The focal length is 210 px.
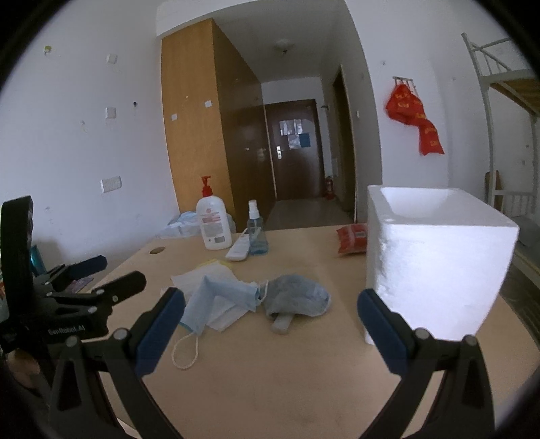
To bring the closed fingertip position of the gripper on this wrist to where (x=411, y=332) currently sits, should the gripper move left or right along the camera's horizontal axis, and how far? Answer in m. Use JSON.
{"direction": "right", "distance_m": 0.056}

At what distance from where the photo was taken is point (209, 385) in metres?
0.183

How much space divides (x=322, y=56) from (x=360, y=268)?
3458mm

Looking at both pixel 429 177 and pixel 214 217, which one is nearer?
pixel 214 217

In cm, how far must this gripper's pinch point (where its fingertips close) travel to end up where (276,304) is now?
16.8

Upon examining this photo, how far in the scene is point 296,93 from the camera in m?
3.444

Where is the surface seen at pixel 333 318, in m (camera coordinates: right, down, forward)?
(0.090, 0.128, 0.268)

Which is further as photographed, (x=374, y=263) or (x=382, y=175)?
(x=382, y=175)

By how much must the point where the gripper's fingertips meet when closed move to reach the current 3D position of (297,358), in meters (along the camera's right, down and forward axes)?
(0.032, 0.119, 0.085)

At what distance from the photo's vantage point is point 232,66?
5.861 feet

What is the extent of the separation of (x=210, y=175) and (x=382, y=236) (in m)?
1.757

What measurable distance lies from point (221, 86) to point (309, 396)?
208.4 centimetres

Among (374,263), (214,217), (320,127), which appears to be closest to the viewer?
(374,263)

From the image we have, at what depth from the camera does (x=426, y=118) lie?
1.153 meters

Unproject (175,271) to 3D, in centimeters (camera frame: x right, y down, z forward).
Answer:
(-23.0, 10.2, 46.0)

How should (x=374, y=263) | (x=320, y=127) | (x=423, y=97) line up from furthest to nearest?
(x=320, y=127) > (x=423, y=97) > (x=374, y=263)

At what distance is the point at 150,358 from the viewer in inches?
2.40

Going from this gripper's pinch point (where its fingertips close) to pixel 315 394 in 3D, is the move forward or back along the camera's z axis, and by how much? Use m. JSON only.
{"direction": "forward", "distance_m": 0.033}

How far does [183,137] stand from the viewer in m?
1.634

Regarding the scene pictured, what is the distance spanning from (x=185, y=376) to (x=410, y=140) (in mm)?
1867

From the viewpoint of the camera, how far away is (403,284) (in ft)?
0.530

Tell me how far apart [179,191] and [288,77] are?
326.3 centimetres

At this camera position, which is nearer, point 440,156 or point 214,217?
point 214,217

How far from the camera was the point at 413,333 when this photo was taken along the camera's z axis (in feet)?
0.197

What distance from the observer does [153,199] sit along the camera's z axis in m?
1.524

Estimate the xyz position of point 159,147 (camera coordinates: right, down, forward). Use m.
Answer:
(-1.002, -0.743, 1.581)

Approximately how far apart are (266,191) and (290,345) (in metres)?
3.163
